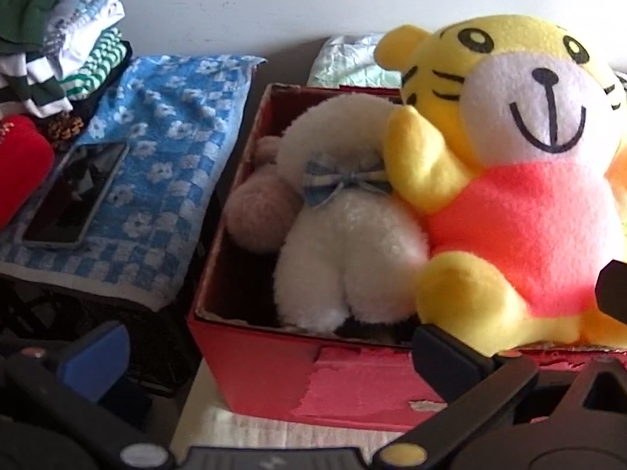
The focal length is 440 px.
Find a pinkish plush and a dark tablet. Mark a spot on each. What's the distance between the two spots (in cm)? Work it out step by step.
Pinkish plush: pixel (260, 211), depth ≈ 20.7 cm
Dark tablet: pixel (76, 193), depth ≈ 45.0 cm
Difference in the image plane ≈ 21.4 cm
Depth difference = 45.0 - 20.7 = 24.3 cm
Total distance = √(difference in the image plane² + depth difference²) = √(21.4² + 24.3²) = 32.4 cm
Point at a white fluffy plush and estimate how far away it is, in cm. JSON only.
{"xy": [346, 235], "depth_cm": 18.1}
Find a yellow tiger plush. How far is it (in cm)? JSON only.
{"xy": [518, 181], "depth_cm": 16.0}
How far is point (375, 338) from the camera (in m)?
0.179
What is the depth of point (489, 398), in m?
0.074
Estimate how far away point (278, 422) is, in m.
0.270
